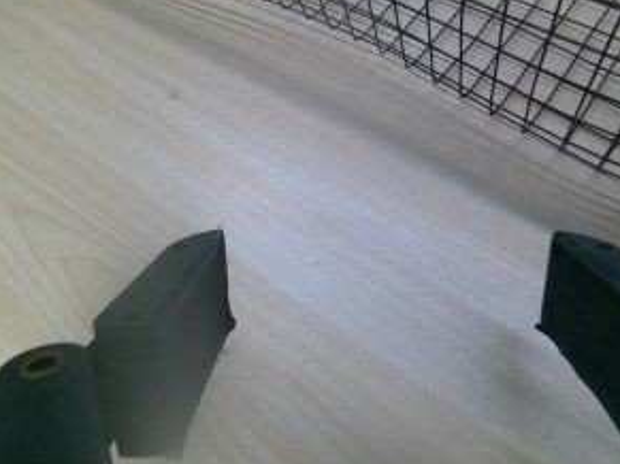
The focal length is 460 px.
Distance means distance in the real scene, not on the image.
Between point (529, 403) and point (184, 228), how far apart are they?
128mm

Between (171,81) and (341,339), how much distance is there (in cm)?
14.1

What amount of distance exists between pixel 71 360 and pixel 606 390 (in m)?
0.087

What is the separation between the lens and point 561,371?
0.404 ft

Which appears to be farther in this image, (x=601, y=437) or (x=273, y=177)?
(x=273, y=177)

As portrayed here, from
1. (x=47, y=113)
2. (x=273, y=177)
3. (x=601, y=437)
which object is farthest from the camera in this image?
(x=47, y=113)

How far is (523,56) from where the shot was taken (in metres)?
0.166

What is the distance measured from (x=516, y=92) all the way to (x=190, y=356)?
14.3 cm

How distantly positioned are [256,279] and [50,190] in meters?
0.106

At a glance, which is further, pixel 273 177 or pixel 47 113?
pixel 47 113

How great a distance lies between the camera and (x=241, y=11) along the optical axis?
8.57 inches

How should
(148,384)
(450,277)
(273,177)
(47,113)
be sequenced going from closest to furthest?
(148,384)
(450,277)
(273,177)
(47,113)

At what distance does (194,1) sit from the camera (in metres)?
0.230

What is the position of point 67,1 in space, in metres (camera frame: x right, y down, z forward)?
(-0.131, -0.125, 0.258)

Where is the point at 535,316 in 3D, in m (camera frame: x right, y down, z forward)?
(0.066, 0.025, 0.131)

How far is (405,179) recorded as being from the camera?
0.524 feet

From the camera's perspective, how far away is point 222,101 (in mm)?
198

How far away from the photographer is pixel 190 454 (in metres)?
0.142

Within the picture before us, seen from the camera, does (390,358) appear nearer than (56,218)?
Yes

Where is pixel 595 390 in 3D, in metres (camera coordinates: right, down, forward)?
(0.053, 0.030, 0.082)

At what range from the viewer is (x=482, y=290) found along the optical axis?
0.452ft

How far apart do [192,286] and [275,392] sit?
73 millimetres

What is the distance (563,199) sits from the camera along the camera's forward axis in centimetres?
14.2
